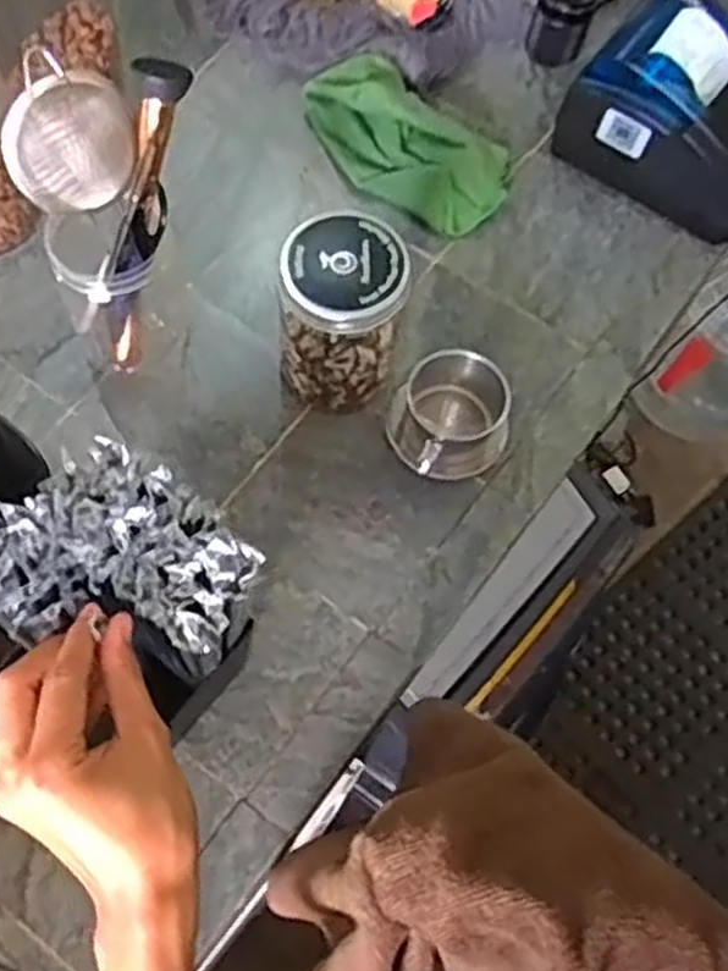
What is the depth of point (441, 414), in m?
0.656
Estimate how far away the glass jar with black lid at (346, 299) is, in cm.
67.2
